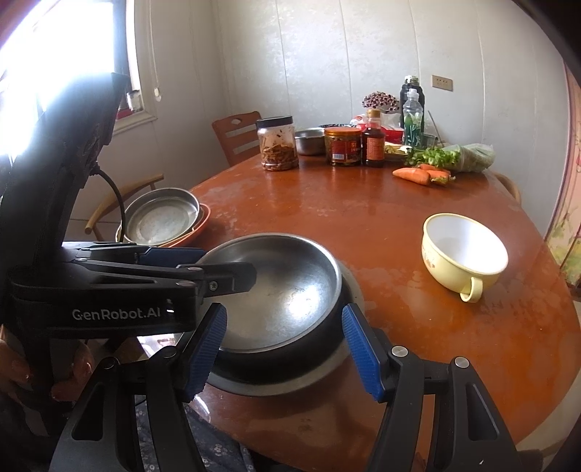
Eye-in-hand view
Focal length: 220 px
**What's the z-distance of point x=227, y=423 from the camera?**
0.123 meters.

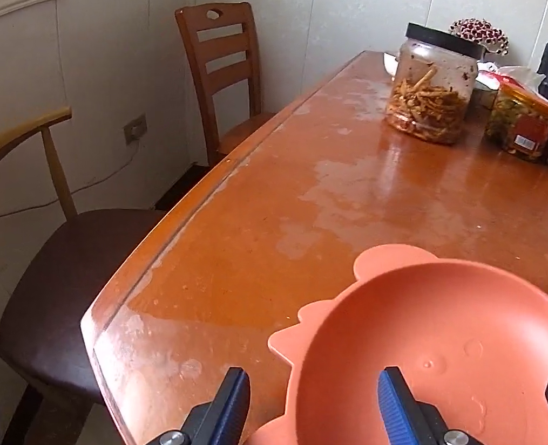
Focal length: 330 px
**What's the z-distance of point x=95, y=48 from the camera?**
0.762 meters.

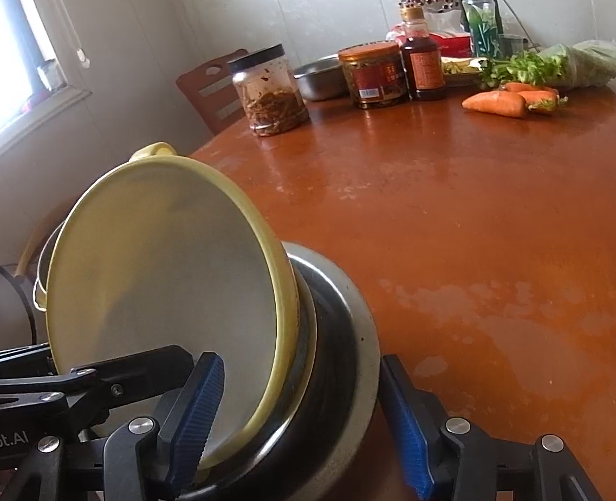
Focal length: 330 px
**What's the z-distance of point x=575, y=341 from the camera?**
0.131 meters.

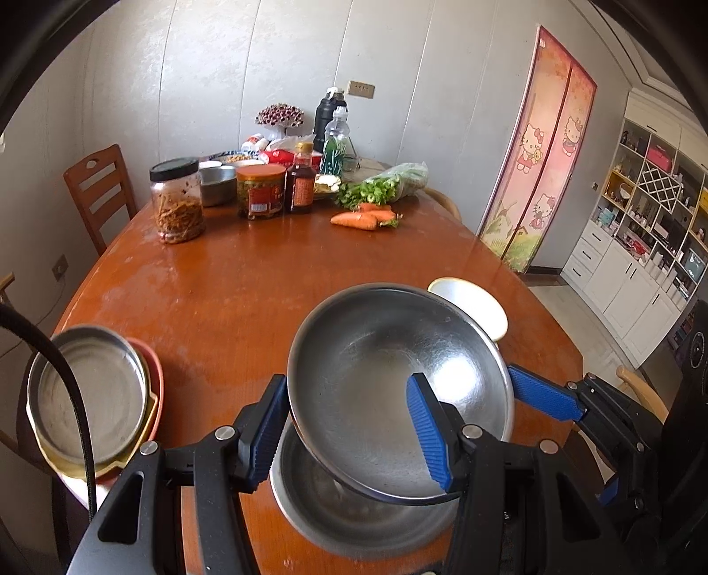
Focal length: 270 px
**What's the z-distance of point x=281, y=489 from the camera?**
0.141 meters.

